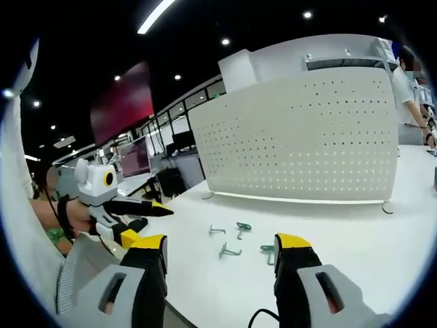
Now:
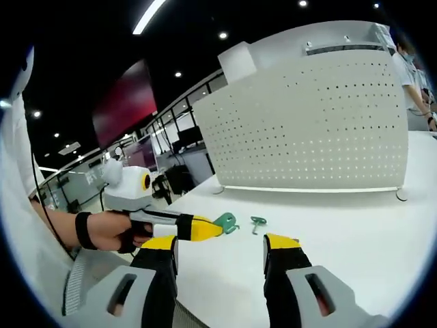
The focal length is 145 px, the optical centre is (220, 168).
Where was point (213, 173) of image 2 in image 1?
[204, 178]
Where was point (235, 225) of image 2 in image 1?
[222, 229]
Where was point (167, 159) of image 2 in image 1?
[160, 161]
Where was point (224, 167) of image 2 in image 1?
[215, 174]
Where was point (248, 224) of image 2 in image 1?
[234, 229]
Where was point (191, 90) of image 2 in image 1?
[189, 94]
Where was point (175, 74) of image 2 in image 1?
[175, 77]
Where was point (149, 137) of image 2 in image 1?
[144, 137]
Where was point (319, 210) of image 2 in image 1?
[304, 219]
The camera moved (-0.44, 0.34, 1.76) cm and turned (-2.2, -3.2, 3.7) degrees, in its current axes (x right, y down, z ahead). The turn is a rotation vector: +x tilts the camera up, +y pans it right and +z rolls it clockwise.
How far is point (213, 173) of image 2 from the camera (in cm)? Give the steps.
Same point in image 1: (204, 178)
Lens distortion: small
Without the rotation = (204, 178) rotated by (2.2, 3.2, -3.7) degrees = (213, 173)
Shift in x = 213 − 213 = 0 px, too small to triangulate
Estimated depth ≈ 241.0 cm
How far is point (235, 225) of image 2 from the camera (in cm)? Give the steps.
Same point in image 1: (222, 229)
Lens distortion: small
Without the rotation = (222, 229) rotated by (2.2, 3.2, -3.7) degrees = (234, 222)
Shift in y = 222 − 225 = -3 px, too small to triangulate
Estimated depth ≈ 36.5 cm
